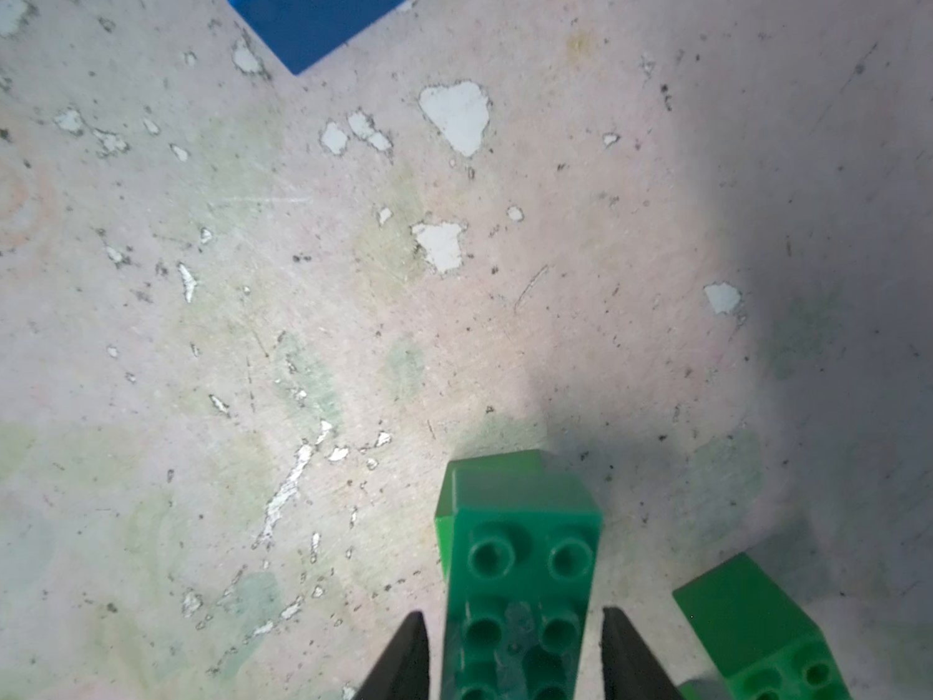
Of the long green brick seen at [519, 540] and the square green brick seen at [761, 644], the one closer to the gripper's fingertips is the long green brick.
